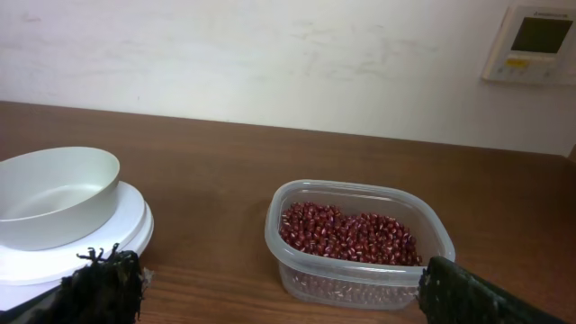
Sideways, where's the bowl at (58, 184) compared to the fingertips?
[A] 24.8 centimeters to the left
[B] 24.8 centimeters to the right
A
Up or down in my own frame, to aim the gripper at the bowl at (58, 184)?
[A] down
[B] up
A
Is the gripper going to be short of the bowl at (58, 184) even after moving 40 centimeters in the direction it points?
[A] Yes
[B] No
B
